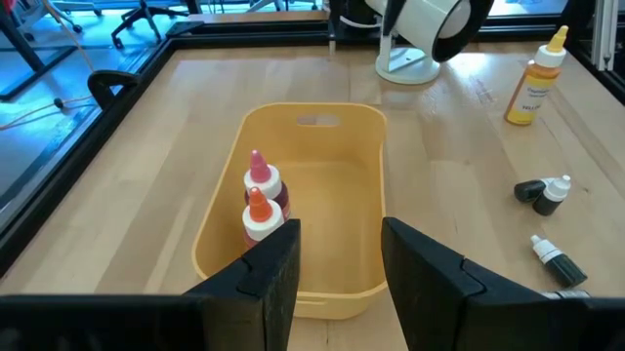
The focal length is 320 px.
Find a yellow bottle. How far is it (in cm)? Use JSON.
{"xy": [536, 87], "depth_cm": 37.9}
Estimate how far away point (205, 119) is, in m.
0.47
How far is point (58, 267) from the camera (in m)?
0.31
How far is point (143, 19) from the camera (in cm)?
339.3
